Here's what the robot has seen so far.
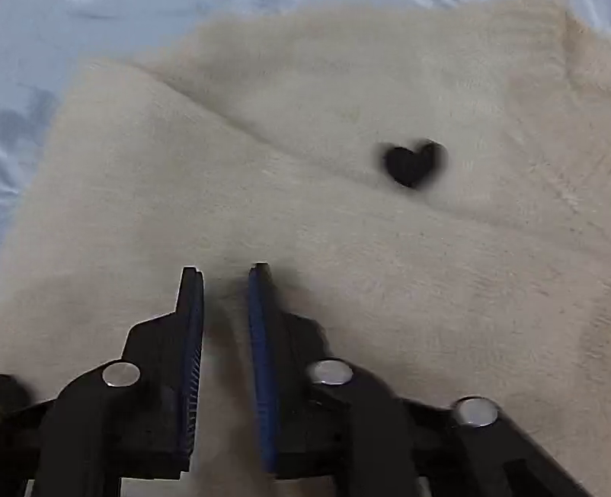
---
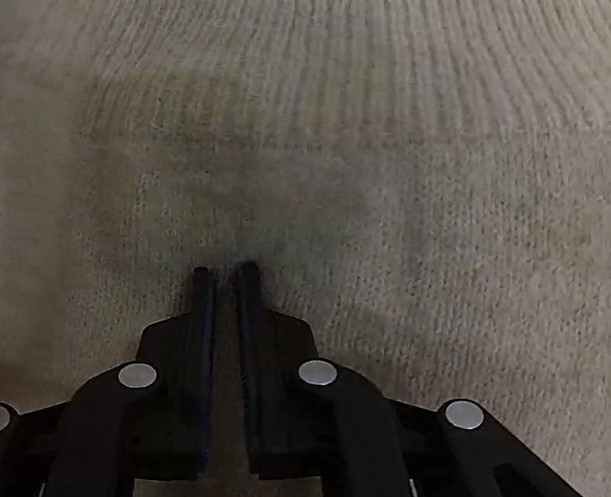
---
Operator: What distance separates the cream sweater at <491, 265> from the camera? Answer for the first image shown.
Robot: 124mm
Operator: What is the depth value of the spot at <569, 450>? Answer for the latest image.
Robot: 90mm
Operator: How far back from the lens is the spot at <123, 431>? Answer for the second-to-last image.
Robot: 72mm
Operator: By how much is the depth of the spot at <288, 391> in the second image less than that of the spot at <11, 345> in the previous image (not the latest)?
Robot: 47mm
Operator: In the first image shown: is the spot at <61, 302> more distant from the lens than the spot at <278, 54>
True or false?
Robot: false
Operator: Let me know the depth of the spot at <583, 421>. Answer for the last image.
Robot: 90mm
